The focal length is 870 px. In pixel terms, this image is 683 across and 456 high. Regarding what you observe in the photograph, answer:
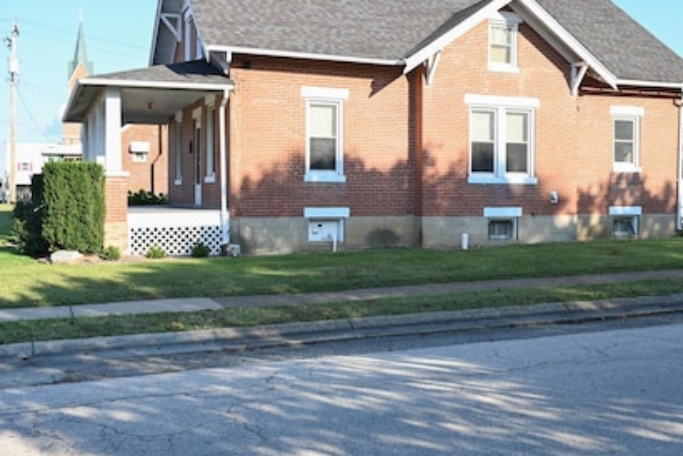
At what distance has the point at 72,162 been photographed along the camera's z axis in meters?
18.3

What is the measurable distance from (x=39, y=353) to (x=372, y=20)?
14242 millimetres

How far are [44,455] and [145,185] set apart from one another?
3410cm

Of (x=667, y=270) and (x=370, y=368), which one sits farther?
(x=667, y=270)

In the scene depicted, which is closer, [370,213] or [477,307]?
[477,307]

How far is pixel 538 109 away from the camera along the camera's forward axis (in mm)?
21509

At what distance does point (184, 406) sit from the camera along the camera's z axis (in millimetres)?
7142

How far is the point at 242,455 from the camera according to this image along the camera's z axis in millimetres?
5793

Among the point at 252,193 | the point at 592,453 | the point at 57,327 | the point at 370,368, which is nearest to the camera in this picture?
the point at 592,453

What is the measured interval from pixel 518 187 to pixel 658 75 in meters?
5.13

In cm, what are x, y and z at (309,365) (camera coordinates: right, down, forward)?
(-32, 137, 875)

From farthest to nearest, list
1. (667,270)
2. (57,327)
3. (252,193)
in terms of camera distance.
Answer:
(252,193) > (667,270) > (57,327)

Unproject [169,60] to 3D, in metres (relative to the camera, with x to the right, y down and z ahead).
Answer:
(-5.32, -5.20, 27.29)

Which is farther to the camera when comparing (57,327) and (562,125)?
(562,125)

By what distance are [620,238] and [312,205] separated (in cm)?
859

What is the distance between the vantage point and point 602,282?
14.3m

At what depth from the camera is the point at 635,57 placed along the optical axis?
23.3m

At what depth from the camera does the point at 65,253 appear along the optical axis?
17711 millimetres

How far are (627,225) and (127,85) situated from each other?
1349 cm

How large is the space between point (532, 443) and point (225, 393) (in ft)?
9.30

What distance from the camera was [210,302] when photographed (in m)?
12.4

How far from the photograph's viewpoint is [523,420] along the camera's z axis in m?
6.51

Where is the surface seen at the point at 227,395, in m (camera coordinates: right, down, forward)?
(-0.96, 1.42, 7.51)
